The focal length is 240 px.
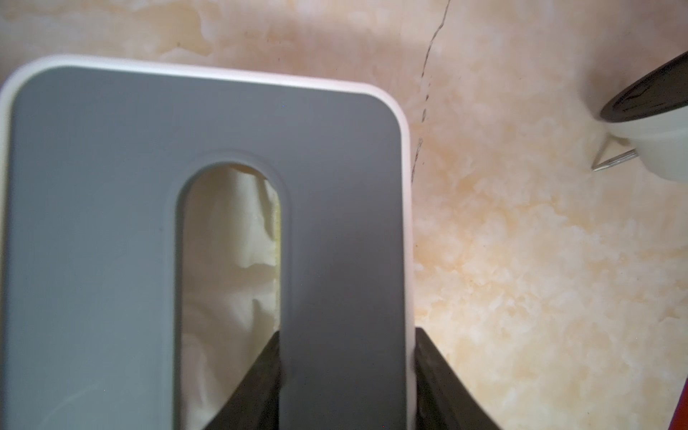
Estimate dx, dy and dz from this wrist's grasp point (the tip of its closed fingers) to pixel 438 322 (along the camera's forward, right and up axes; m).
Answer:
(0.092, 0.072, -0.029)

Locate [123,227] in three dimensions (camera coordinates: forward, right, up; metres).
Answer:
(0.073, -0.068, -0.005)

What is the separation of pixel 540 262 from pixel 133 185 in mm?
263

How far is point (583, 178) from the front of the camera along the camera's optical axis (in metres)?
0.20

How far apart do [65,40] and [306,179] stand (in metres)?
0.17

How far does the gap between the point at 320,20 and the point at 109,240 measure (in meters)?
0.16

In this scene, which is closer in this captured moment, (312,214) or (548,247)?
(312,214)

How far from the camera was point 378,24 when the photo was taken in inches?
6.31

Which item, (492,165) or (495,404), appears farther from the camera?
(495,404)

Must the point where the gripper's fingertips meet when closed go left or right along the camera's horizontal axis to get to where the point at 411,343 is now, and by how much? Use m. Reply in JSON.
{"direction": "right", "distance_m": 0.022}

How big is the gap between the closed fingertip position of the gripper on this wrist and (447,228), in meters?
0.12

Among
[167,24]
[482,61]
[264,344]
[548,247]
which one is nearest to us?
[264,344]

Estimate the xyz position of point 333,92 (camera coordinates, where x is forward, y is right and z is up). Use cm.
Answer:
(8.2, -0.4, 3.8)

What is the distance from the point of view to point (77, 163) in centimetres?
7.1

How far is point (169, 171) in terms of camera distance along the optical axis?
0.07 m

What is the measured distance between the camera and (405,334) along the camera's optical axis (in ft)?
0.27

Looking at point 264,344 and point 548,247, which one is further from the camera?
point 548,247

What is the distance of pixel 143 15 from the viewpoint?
0.452 ft

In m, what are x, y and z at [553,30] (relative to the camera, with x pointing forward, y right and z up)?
(0.183, 0.158, 0.129)

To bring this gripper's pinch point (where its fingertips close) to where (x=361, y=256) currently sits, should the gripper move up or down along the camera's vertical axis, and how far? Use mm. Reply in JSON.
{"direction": "up", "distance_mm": 37}

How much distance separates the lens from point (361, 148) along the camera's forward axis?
0.08m

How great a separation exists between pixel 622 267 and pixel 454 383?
0.862ft

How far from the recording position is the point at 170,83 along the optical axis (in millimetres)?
75

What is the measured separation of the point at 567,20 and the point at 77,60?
290 mm

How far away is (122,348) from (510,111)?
0.809 feet

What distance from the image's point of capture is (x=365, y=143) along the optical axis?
8.4 centimetres

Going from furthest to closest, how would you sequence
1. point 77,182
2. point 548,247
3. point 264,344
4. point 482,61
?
point 548,247, point 482,61, point 264,344, point 77,182
